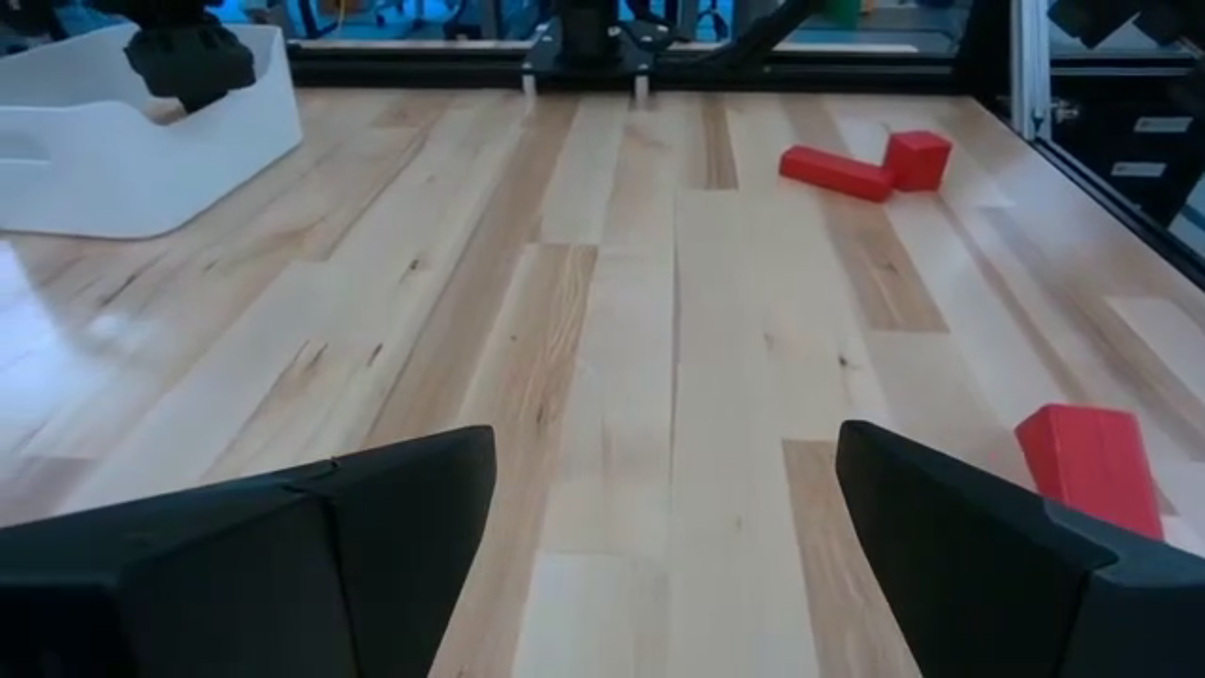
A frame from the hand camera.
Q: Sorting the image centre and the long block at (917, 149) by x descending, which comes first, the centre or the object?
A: the object
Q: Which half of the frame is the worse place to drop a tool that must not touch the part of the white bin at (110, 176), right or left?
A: left
